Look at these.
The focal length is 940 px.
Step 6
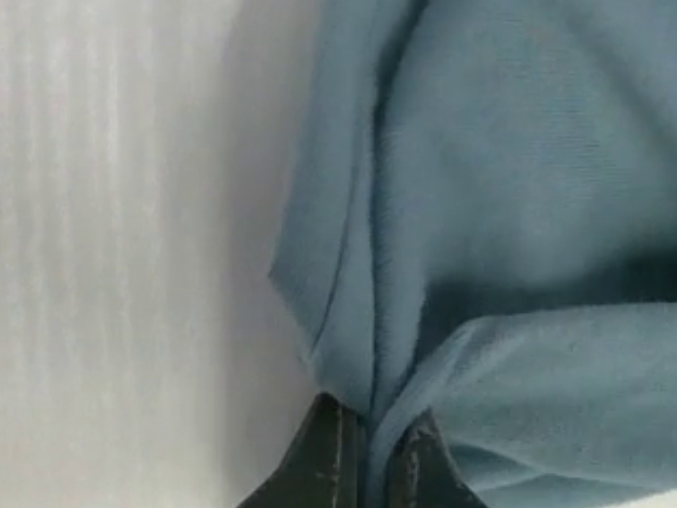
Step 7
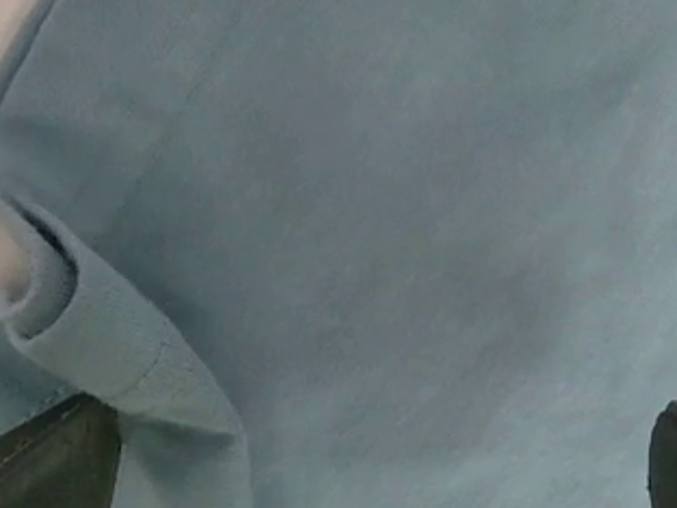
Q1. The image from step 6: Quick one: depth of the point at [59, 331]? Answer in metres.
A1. 0.136

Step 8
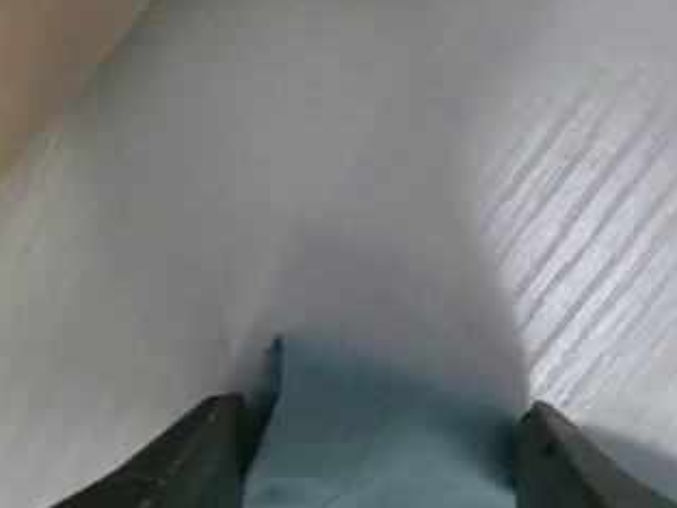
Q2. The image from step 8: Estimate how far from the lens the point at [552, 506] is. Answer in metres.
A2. 0.110

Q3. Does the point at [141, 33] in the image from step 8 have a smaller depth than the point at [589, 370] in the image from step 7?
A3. yep

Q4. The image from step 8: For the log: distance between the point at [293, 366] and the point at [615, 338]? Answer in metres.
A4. 0.052

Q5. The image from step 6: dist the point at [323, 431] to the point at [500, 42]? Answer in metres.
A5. 0.060

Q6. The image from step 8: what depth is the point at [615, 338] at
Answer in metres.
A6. 0.149

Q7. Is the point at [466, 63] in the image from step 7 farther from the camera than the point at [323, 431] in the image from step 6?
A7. yep

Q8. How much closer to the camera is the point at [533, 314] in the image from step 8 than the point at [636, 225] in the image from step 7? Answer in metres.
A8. 0.023

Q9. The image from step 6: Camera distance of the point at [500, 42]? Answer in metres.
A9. 0.133

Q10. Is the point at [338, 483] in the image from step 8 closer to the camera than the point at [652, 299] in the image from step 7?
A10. yep

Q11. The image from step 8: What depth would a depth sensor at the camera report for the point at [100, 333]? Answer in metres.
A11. 0.146

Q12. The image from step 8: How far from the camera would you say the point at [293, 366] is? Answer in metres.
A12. 0.148

